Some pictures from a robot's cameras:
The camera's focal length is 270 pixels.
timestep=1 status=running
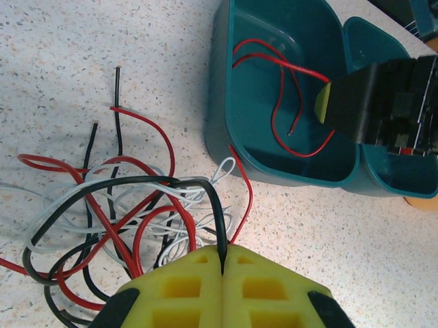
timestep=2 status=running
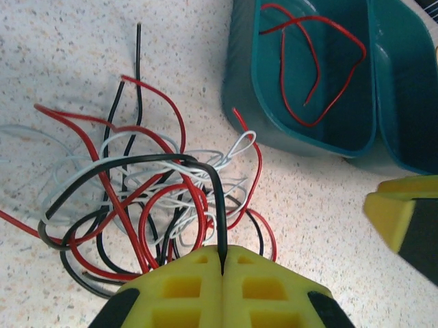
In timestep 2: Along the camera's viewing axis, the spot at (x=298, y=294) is 6 cm out.
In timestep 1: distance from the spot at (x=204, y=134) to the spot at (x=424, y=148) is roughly 18 cm
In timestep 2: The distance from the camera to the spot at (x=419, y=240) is 15 cm.
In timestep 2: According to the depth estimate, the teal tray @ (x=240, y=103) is 23 cm from the camera.
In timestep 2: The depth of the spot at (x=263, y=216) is 27 cm.
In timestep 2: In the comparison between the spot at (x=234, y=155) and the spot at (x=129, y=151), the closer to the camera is the spot at (x=129, y=151).
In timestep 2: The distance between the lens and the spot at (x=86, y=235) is 18 cm.
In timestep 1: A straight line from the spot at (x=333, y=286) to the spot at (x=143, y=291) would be 30 cm long.
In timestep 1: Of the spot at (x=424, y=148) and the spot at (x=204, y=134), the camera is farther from the spot at (x=204, y=134).
